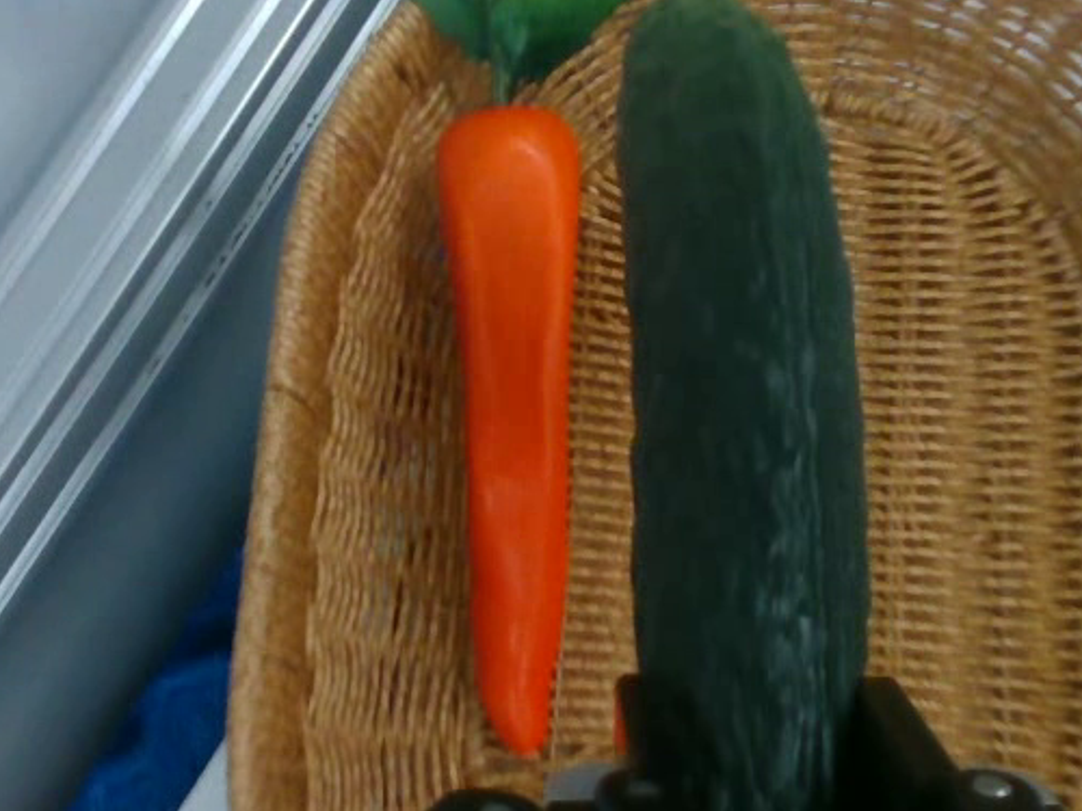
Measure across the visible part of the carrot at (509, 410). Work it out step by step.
Actual size: about 17.1 cm
Edge pixels: (509, 107), (509, 751)
Size in the image = 751 - 107 = 644 px
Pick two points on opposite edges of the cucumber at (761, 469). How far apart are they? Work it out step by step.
Actual size: about 2.9 cm
Edge pixels: (634, 474), (861, 466)
Size in the image = sqrt((861 - 634)^2 + (474 - 466)^2) = 227 px
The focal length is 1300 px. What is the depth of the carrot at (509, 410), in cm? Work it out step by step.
Distance from the camera = focal length * actual size / size in the image = 1300 * 17.1 / 644 = 34.5 cm
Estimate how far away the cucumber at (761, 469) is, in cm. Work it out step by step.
Distance from the camera = focal length * actual size / size in the image = 1300 * 2.9 / 227 = 16.6 cm
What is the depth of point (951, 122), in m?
0.392
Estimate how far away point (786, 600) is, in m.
0.159
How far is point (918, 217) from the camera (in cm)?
38.8
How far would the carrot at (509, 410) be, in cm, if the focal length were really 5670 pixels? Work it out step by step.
Distance from the camera = focal length * actual size / size in the image = 5670 * 17.1 / 644 = 150.6 cm
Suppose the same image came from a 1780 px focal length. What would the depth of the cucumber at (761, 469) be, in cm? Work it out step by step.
Distance from the camera = focal length * actual size / size in the image = 1780 * 2.9 / 227 = 22.7 cm
